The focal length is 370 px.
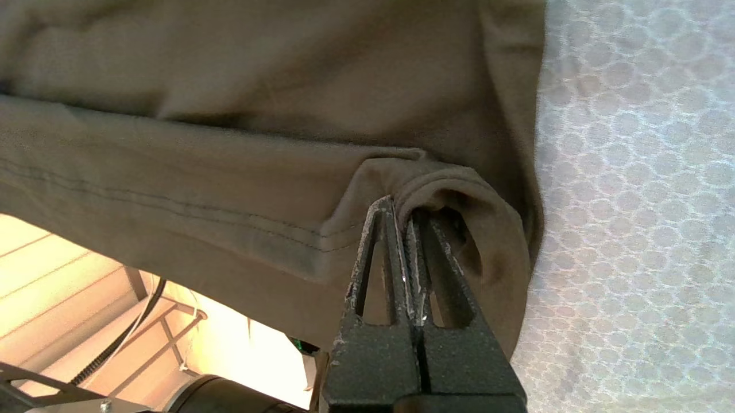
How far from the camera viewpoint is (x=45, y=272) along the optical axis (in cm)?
126.6

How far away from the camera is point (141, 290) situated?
156.1 centimetres

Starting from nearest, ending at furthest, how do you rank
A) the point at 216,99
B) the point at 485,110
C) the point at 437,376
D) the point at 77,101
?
the point at 437,376 < the point at 485,110 < the point at 216,99 < the point at 77,101

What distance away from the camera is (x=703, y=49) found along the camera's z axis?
98mm

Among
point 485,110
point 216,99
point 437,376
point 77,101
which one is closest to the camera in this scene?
point 437,376

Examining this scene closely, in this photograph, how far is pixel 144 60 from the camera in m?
0.164

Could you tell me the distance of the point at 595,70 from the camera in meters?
0.110

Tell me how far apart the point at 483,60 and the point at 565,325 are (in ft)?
0.362

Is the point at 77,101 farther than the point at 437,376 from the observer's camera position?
Yes

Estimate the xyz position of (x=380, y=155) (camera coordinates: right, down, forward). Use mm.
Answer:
(4, -19, 134)

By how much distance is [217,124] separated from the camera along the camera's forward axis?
0.539 feet

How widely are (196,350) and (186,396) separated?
135.4cm

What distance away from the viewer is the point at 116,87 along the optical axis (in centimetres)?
17.9

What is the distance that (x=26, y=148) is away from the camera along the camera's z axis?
229mm

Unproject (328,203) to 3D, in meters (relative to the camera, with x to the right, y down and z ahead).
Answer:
(-0.017, -0.002, 0.158)

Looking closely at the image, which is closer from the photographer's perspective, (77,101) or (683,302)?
(683,302)

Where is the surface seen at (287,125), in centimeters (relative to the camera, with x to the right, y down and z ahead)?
(-3.3, -3.4, 15.1)

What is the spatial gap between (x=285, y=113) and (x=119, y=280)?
5.512 ft

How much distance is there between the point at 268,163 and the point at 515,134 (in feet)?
0.317

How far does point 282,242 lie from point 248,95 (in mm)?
69

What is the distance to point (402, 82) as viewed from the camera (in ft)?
0.403

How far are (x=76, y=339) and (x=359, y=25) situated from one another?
5.749ft

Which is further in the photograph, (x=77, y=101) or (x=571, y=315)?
(x=77, y=101)
